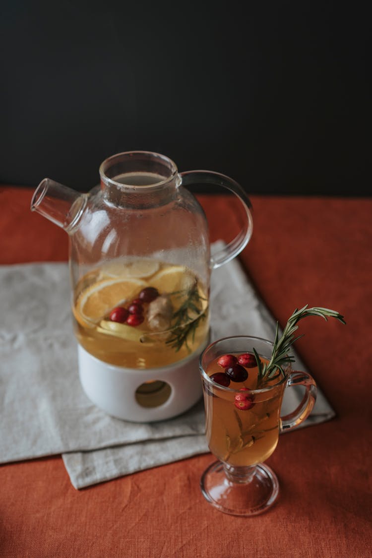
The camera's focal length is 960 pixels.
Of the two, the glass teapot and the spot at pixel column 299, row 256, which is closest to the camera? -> The glass teapot.
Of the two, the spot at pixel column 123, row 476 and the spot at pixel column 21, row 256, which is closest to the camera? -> The spot at pixel column 123, row 476.
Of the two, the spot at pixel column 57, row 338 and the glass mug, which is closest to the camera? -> The glass mug.
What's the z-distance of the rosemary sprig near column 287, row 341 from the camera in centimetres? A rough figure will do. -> 77 cm.
